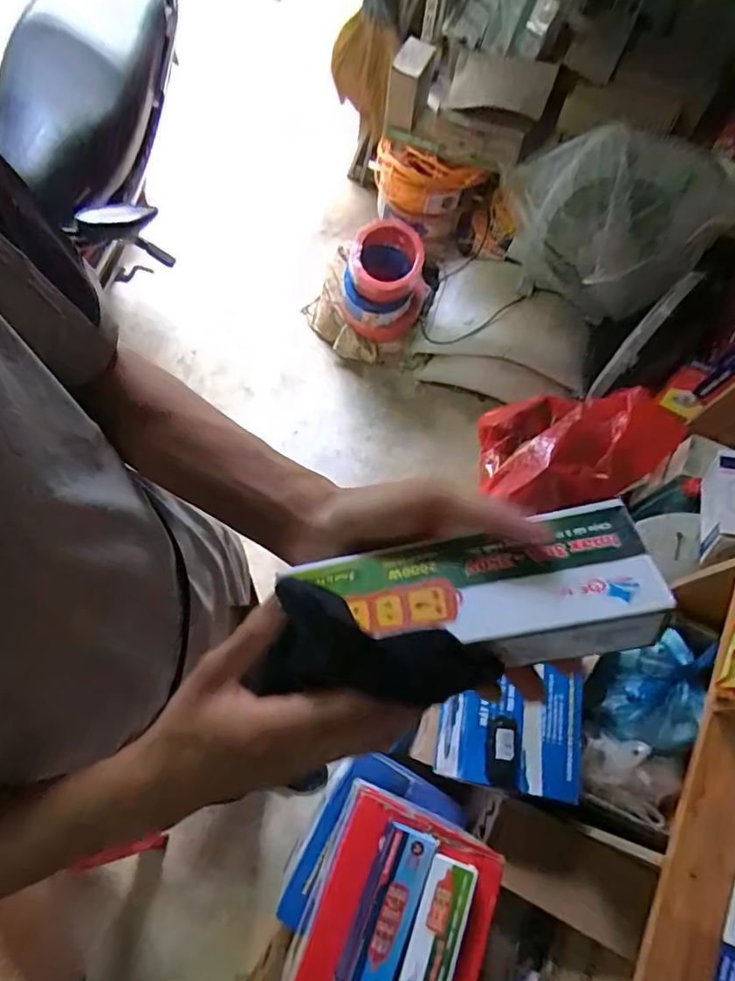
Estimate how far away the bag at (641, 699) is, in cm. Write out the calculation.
Edges: (583, 691), (706, 691)
True span ≈ 23.9 cm
Apparent span = 706 − 583 = 123 px
Focal length ≈ 510 px
Depth = focal length × true span / apparent span = 510 × 23.9 / 123 = 99.1 cm
